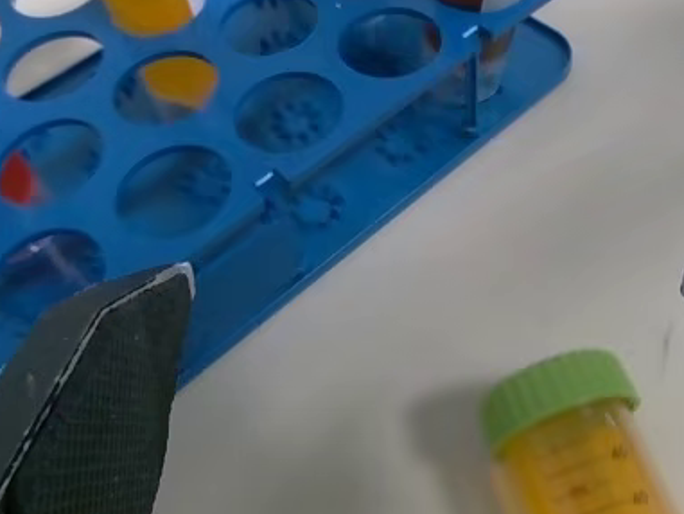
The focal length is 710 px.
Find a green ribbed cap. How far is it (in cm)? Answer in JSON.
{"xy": [577, 378], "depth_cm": 15.0}
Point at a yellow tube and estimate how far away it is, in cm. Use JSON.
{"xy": [587, 504], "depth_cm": 14.3}
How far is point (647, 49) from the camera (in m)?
0.237
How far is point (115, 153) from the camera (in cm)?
18.2
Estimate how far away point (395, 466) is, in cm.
17.2
